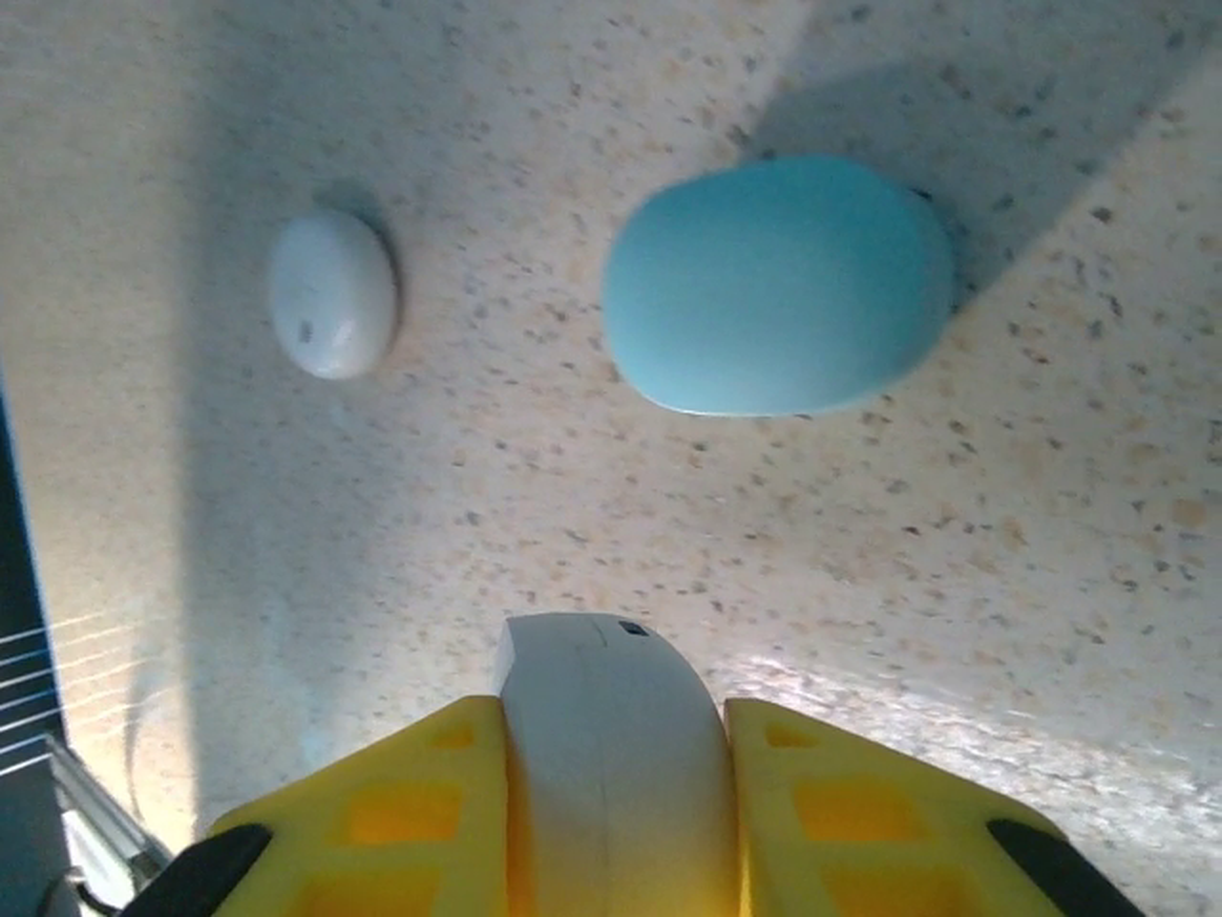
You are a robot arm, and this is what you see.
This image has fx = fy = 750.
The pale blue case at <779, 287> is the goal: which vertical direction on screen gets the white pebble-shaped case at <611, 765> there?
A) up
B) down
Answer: A) up
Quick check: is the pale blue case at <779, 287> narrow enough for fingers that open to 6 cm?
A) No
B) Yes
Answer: B) Yes
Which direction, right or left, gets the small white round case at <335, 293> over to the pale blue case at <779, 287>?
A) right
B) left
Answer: A) right
